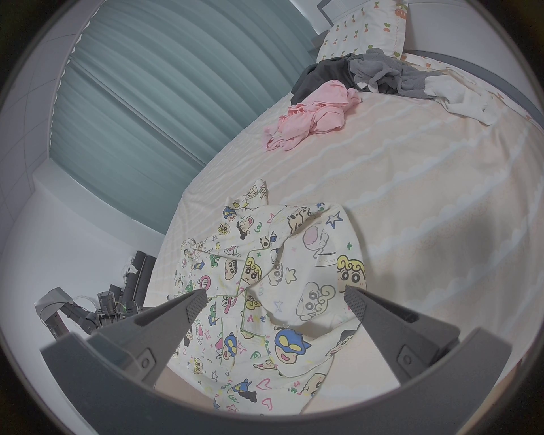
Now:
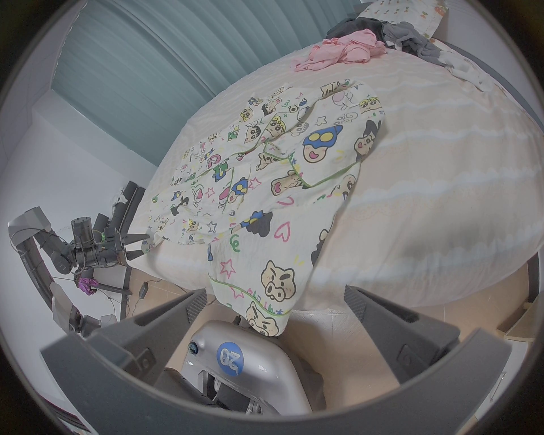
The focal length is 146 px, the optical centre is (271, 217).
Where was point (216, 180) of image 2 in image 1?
[210, 324]
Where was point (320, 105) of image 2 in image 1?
[289, 247]
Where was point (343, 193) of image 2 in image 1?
[311, 393]
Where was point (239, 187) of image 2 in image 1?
[230, 343]
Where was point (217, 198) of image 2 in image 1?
[214, 345]
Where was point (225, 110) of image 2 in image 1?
[210, 200]
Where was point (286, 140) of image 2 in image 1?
[266, 290]
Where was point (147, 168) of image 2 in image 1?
[152, 237]
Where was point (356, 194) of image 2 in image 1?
[325, 388]
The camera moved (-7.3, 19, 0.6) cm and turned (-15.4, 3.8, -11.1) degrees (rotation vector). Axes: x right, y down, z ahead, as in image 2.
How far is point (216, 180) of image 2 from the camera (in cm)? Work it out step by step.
Match in image 1: (210, 324)
Lens distortion: too large to triangulate
Depth ≈ 28.4 cm
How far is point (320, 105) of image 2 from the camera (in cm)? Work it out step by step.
Match in image 1: (289, 247)
Lens distortion: too large to triangulate
Depth ≈ 21.1 cm
